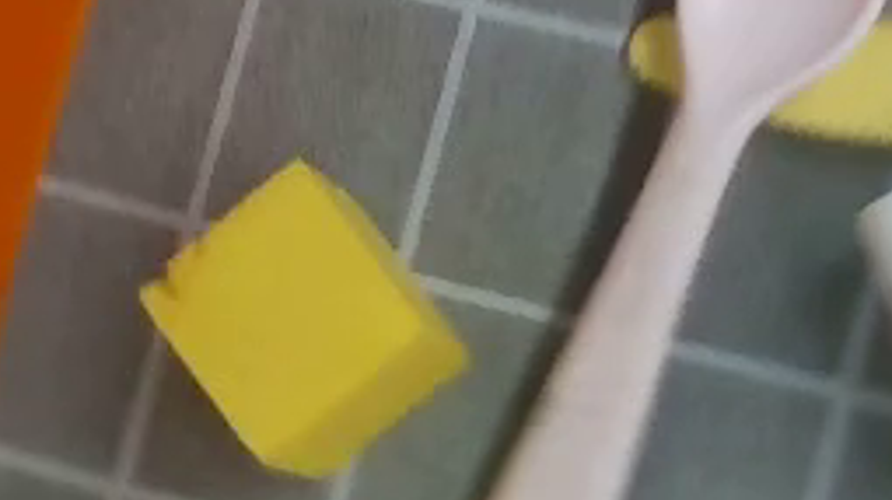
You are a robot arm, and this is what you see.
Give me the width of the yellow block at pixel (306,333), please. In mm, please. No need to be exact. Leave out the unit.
37
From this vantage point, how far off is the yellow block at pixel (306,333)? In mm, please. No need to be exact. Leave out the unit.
339
